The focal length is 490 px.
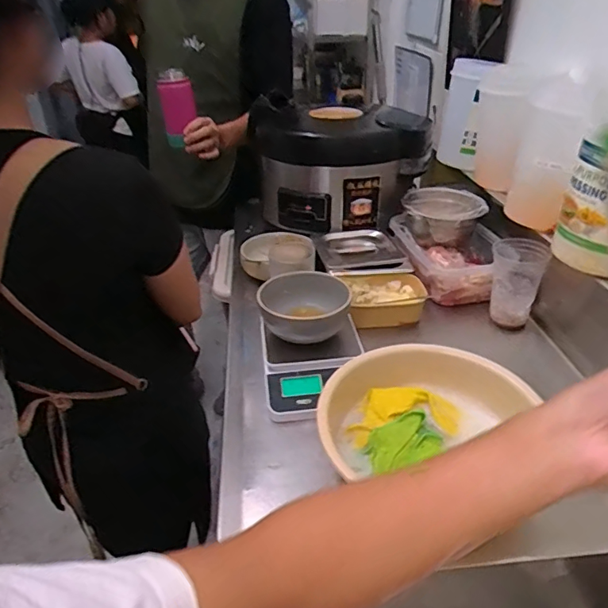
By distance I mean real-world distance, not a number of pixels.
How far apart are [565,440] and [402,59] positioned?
2058 mm

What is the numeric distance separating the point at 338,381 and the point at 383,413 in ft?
0.27

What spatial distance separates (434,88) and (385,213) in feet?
2.76

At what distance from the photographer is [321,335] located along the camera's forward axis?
77.3 centimetres

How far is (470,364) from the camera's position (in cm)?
70.9

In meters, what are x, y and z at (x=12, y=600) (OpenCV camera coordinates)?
(-0.120, 0.122, 0.204)

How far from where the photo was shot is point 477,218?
1008 millimetres

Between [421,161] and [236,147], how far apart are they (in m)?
0.52

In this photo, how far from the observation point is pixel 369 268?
100.8 centimetres

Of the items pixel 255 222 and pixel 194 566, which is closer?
pixel 194 566

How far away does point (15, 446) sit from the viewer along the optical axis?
1820 millimetres

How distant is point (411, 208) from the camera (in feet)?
3.46

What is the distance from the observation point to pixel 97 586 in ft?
0.77

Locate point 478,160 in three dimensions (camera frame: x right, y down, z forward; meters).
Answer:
(0.398, -0.327, 1.127)

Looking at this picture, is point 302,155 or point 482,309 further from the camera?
point 302,155

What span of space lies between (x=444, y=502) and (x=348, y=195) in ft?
2.83

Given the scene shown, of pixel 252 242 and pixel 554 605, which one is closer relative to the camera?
pixel 554 605

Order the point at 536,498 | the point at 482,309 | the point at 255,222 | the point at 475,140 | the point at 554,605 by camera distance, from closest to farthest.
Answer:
the point at 536,498 → the point at 554,605 → the point at 482,309 → the point at 475,140 → the point at 255,222

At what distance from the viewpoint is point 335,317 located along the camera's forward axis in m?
0.76

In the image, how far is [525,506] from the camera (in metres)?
0.29

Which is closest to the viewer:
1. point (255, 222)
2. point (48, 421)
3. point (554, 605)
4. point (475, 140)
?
point (554, 605)

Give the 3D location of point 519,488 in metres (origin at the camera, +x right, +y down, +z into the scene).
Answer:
(0.125, 0.107, 0.287)

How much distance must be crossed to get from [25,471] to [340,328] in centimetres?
159.0
